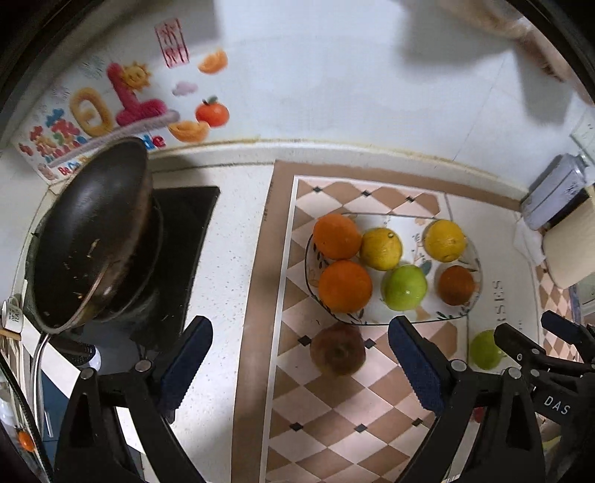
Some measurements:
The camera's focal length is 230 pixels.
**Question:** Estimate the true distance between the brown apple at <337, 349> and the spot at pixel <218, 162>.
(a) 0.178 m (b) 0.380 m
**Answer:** b

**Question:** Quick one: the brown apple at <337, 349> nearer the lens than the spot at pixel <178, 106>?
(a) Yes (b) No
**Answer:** a

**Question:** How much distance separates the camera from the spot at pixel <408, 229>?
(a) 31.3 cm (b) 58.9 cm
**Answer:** a

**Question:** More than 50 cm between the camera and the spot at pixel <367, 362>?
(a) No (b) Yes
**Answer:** a

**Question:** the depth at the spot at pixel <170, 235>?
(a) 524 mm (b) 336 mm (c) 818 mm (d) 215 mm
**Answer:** b

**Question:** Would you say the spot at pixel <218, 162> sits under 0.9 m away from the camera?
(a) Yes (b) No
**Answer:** a

